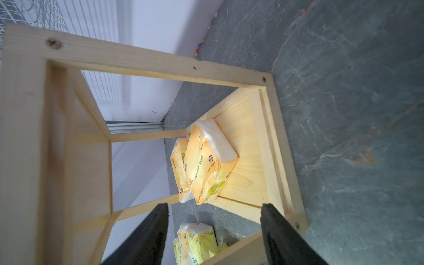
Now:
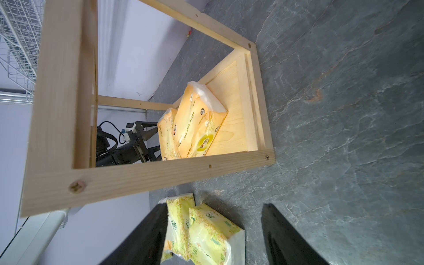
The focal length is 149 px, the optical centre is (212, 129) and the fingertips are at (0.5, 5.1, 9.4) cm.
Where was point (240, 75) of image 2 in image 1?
[255, 114]
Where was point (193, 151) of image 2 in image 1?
[204, 196]
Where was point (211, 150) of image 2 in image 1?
[225, 192]
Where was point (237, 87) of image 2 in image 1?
[252, 127]
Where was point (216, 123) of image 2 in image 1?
[226, 171]
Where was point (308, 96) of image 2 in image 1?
[351, 155]
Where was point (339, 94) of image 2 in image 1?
[405, 164]
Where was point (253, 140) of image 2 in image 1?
[278, 200]
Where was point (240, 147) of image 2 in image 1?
[262, 201]
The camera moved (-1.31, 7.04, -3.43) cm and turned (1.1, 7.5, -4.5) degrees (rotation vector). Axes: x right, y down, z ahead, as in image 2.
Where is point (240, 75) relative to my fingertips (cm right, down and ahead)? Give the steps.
Same point in image 1: (255, 114)
Lens distortion: small
Corrected for the turn = (255, 114) rotated by (-1.1, -7.5, 4.5) degrees = (235, 120)
Shift in y = 120 - 75 = 45 px
Pixels from centre = 120 - 129 = -9 px
Depth = (focal length × move down - pixels from centre × move ahead) / shift = (149 × 7.04 - (-9) × (-3.43)) / 45 = (1048.96 - 30.87) / 45 = 1018.09 / 45 = 22.6 cm
Right of the camera ≈ 4.4 cm
Down from the camera ≈ -7.7 cm
From the fingertips = (right, down, depth) - fingertips = (4.4, -7.7, 22.6) - (0.5, 5.1, 9.4) = (3.9, -12.8, 13.2) cm
Would the fingertips close on that exact spot? no
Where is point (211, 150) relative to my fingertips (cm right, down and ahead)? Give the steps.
Same point in image 1: (225, 192)
Lens distortion: small
Corrected for the turn = (225, 192) rotated by (-1.1, -7.5, 4.5) degrees = (200, 195)
Shift in y = 195 - 150 = 45 px
Pixels from centre = 195 - 129 = 66 px
Depth = (focal length × move down - pixels from centre × move ahead) / shift = (149 × 7.04 - 66 × (-3.43)) / 45 = (1048.96 - (-226.38)) / 45 = 1275.34 / 45 = 28.3 cm
Right of the camera ≈ -0.1 cm
Down from the camera ≈ 3.7 cm
From the fingertips = (right, down, depth) - fingertips = (-0.1, 3.7, 28.3) - (0.5, 5.1, 9.4) = (-0.6, -1.4, 18.9) cm
Would the fingertips close on that exact spot? no
